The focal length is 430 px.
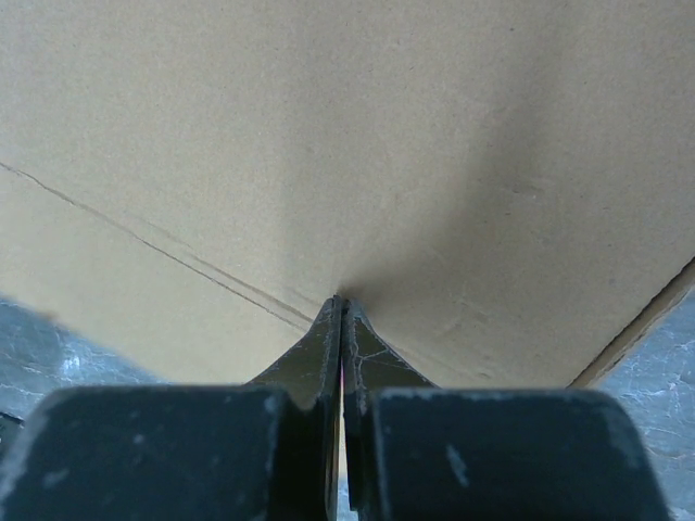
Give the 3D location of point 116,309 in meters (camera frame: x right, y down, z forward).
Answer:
(-0.101, 0.021, 0.184)

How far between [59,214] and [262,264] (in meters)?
0.09

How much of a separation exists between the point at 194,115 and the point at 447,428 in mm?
136

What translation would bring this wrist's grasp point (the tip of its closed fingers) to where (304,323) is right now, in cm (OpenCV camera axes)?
(-1.4, 0.7, 1.1)

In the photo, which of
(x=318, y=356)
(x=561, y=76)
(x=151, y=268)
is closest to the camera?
(x=318, y=356)

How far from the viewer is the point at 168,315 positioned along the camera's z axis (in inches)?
6.95

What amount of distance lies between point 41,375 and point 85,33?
0.28 m

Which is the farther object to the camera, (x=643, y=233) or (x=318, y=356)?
(x=643, y=233)

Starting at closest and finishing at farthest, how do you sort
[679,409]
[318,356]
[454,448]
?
[454,448] → [318,356] → [679,409]

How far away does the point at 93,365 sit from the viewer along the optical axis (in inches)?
11.56

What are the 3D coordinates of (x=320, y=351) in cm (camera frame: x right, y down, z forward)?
(-0.6, 2.0, 9.6)

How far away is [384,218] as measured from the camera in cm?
13.8

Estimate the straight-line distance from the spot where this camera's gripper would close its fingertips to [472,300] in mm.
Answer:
45

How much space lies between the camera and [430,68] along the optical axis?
12.0cm

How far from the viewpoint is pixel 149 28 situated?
132mm

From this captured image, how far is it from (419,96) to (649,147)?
6.4 centimetres

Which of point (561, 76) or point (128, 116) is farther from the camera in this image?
point (128, 116)

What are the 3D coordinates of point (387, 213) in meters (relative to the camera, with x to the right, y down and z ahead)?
(0.013, -0.016, 0.137)

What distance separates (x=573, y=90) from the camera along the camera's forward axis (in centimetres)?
11.5

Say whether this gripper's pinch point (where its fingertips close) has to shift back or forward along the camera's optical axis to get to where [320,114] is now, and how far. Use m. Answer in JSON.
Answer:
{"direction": "back", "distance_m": 0.020}

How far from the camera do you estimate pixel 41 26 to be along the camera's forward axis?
0.461ft

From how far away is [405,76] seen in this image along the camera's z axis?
0.12 metres

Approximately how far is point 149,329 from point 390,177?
0.409 feet

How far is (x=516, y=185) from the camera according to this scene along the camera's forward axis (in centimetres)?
12.4

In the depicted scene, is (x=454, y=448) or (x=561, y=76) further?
(x=561, y=76)

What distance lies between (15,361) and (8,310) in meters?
0.05

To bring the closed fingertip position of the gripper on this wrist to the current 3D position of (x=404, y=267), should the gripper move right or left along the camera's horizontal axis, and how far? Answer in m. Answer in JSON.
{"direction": "right", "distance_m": 0.021}
